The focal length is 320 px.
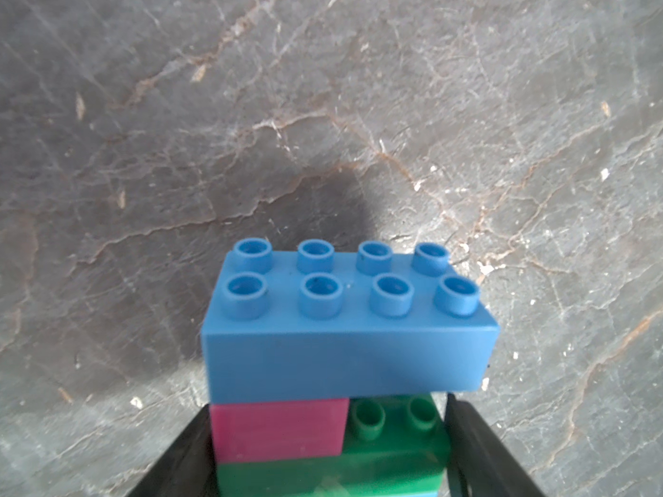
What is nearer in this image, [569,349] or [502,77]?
[502,77]

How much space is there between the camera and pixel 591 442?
18.1cm

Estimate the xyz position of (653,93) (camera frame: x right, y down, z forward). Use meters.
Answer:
(0.133, -0.060, 0.131)

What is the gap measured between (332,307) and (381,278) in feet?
0.045

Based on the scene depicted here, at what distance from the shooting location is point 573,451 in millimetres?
179

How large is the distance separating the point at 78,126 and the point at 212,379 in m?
0.076

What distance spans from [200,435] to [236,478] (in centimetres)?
1.4

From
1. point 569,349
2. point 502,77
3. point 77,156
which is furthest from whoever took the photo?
point 569,349

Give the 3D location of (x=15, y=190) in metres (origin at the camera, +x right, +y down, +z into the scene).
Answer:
(-0.088, -0.015, 0.088)

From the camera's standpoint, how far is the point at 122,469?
11.7 centimetres

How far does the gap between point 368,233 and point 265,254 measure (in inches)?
1.89

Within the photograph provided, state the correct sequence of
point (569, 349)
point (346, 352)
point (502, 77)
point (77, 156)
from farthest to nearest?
point (569, 349), point (502, 77), point (77, 156), point (346, 352)

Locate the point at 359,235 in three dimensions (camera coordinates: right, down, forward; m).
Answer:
(0.010, -0.004, 0.116)

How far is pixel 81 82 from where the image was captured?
86mm

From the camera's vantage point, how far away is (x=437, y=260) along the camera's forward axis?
84 millimetres

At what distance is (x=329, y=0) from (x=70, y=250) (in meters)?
0.104

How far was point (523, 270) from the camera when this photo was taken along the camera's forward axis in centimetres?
13.8

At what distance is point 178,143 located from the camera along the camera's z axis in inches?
3.73

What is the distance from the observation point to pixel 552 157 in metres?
0.127

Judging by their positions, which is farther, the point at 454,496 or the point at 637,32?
the point at 637,32

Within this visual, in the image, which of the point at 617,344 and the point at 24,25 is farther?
the point at 617,344

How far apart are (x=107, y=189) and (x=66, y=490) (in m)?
0.103

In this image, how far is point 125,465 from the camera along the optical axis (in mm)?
117
